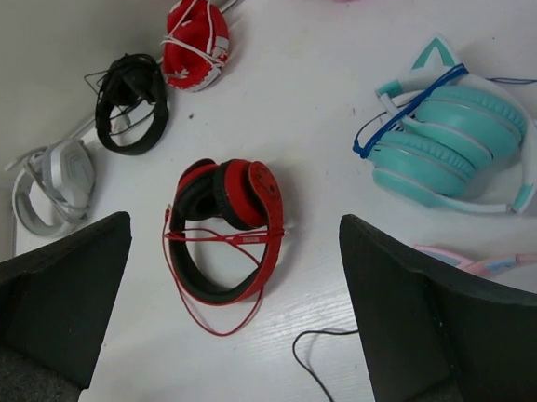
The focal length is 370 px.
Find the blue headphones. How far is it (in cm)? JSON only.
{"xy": [463, 123], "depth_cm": 29.9}
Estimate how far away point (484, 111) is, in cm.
29.2
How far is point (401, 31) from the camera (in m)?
0.432
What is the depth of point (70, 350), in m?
0.100
